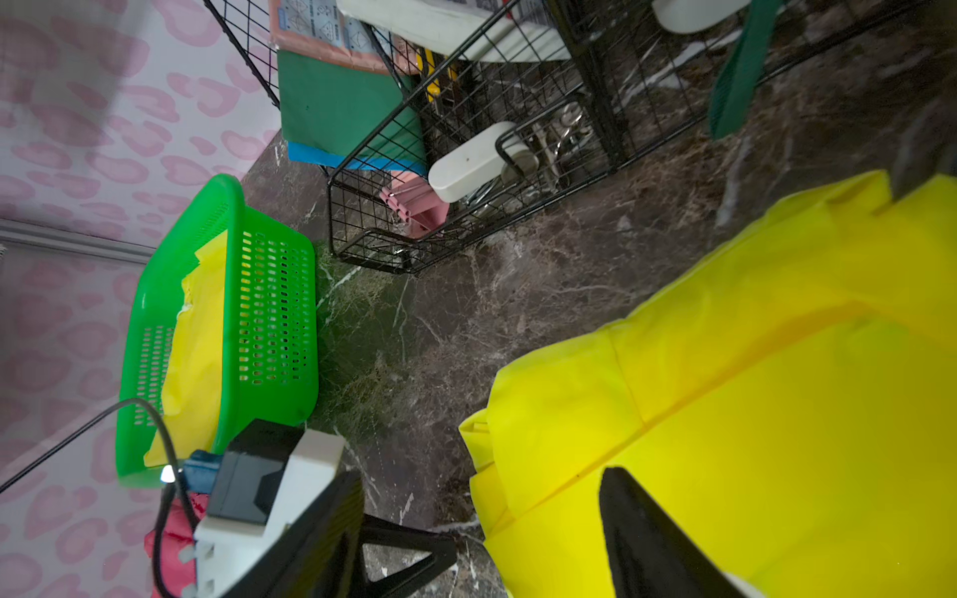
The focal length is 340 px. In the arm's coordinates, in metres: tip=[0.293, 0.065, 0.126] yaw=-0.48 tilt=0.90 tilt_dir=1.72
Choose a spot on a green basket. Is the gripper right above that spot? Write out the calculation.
Green basket: at (270, 362)
Spot straight below the gripper: (590, 442)
Gap right in the picture ≈ -0.268 m
Gap up in the picture ≈ 0.040 m
Picture right, in the arm's axes = (cos(yaw), sin(yaw)) = (cos(-0.48), sin(-0.48)) = (0.887, -0.462)
Picture up, in the arm's axes = (-sin(yaw), cos(yaw)) = (0.462, 0.887)
Move = gap right × picture right + gap up × picture up = -0.268 × (0.887, -0.462) + 0.040 × (0.462, 0.887) = (-0.219, 0.159) m
Target = tip + move = (0.293, 0.065) + (-0.219, 0.159) = (0.074, 0.224) m
Length of the move = √((-0.219)² + 0.159²) = 0.271 m
Lined up (within 0.02 m)? 0.271 ≥ 0.02, so no
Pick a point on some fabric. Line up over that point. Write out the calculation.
Fabric: at (765, 393)
Spot straight below the gripper: (590, 442)
Gap right in the picture ≈ 0.074 m
Gap up in the picture ≈ 0.025 m
Picture right, in the arm's axes = (cos(yaw), sin(yaw)) = (cos(-0.48), sin(-0.48)) = (0.887, -0.462)
Picture up, in the arm's axes = (-sin(yaw), cos(yaw)) = (0.462, 0.887)
Move = gap right × picture right + gap up × picture up = 0.074 × (0.887, -0.462) + 0.025 × (0.462, 0.887) = (0.077, -0.012) m
Target = tip + move = (0.293, 0.065) + (0.077, -0.012) = (0.370, 0.053) m
Length of the move = √(0.077² + (-0.012)²) = 0.078 m
Lined up before moving (within 0.02 m)? 0.078 ≥ 0.02, so no
